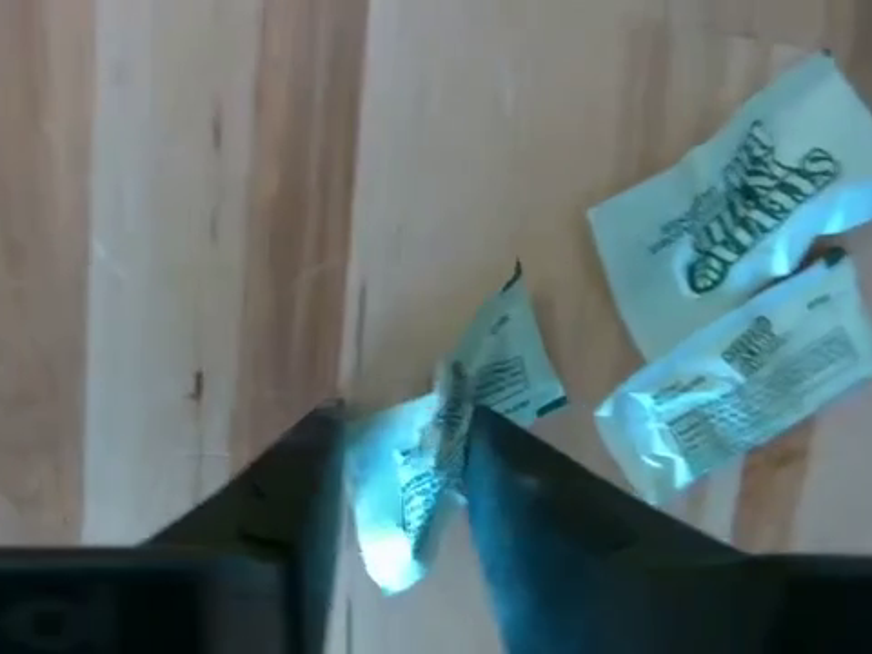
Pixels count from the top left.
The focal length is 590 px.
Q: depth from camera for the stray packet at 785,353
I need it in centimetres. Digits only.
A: 11.7
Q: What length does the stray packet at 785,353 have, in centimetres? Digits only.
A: 5.9
